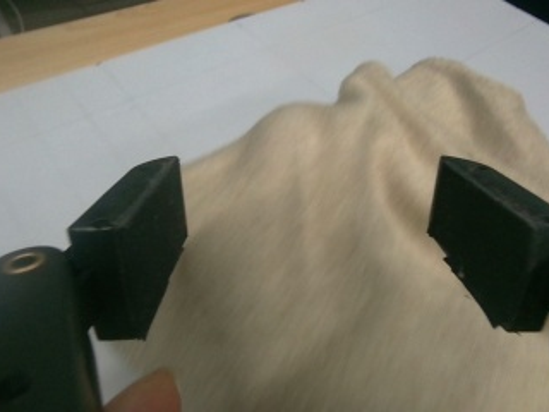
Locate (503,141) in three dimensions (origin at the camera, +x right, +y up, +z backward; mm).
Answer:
(163, 46, -257)

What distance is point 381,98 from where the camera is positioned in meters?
0.268

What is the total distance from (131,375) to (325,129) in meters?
0.179

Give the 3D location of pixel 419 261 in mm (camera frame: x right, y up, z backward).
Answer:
(78, -30, -195)

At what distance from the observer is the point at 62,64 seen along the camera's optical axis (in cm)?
30.4

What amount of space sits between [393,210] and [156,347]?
0.144 metres

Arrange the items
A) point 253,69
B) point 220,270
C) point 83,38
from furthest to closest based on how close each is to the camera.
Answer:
1. point 83,38
2. point 253,69
3. point 220,270

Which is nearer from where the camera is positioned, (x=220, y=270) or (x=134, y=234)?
(x=134, y=234)

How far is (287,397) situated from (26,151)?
0.203 meters

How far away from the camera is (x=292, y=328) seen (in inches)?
6.70

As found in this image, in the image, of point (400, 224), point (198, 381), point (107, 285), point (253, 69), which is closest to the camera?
point (107, 285)

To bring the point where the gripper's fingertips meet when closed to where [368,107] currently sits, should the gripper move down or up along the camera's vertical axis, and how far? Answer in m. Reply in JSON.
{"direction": "up", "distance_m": 0.066}

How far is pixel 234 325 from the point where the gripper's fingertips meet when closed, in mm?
90

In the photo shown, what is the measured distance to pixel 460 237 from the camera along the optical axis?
0.316 feet

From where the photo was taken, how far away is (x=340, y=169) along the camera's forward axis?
0.230 meters

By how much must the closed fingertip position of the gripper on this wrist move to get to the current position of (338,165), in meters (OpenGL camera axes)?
(0.031, 0.021, -0.125)

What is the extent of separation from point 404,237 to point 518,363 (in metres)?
0.079

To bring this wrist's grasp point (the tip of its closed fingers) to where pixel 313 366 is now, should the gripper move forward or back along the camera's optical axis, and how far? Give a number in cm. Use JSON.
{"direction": "forward", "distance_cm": 5.4}

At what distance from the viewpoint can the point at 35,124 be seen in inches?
9.47

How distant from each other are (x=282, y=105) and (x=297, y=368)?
176 millimetres

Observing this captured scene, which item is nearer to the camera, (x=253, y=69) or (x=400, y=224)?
(x=400, y=224)

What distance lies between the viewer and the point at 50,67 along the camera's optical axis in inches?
11.83

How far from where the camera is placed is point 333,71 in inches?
11.82

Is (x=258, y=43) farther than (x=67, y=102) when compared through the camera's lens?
Yes

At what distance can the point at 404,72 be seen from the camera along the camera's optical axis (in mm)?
280

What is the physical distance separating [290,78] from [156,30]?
0.145 meters

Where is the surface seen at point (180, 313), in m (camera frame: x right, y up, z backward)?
(-0.043, -0.049, -0.173)
